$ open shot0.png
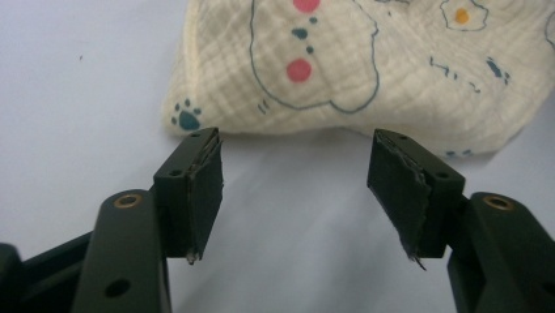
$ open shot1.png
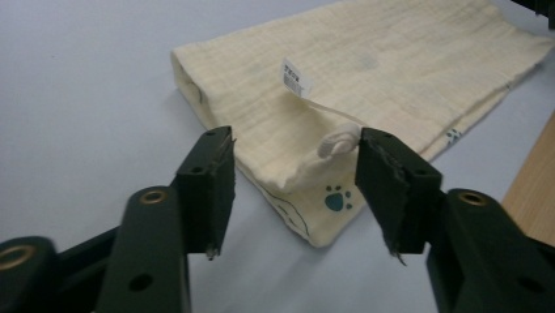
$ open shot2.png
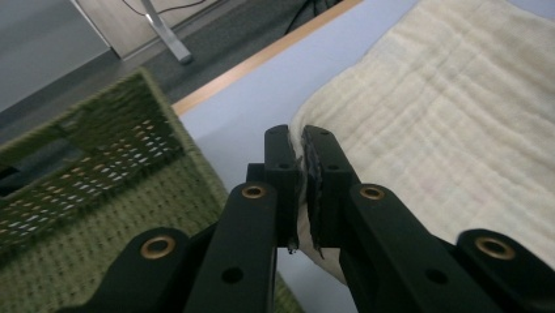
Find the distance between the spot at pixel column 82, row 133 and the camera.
25.2cm.
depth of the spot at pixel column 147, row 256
5.9cm.
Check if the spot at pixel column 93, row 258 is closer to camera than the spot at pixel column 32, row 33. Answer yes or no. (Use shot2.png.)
Yes.
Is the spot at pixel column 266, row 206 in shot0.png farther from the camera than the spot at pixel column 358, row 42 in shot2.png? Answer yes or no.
No.
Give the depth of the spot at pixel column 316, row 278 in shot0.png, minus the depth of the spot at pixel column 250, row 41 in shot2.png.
-126.4cm.
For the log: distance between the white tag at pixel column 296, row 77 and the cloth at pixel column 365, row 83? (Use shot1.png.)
6.6cm.
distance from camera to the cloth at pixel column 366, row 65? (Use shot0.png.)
10.2cm.
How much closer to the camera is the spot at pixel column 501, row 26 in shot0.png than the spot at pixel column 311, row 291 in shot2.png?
7.6cm.
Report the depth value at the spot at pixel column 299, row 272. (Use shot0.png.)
11.3cm.
